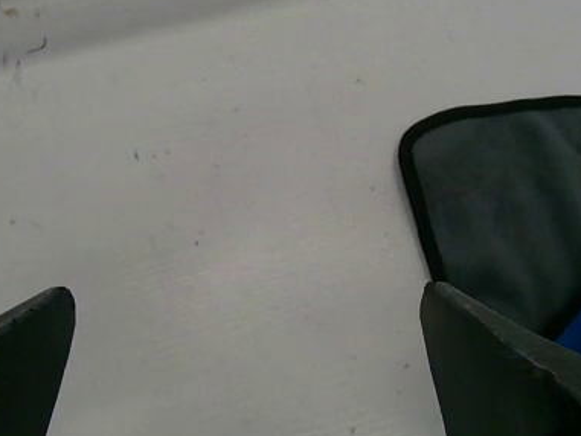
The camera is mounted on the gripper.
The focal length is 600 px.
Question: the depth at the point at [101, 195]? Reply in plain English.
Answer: The range from the camera to the point at [101, 195] is 34cm.

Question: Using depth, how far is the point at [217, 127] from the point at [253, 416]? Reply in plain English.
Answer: Between the point at [217, 127] and the point at [253, 416], the distance is 17cm.

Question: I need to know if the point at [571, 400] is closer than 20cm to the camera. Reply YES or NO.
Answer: YES

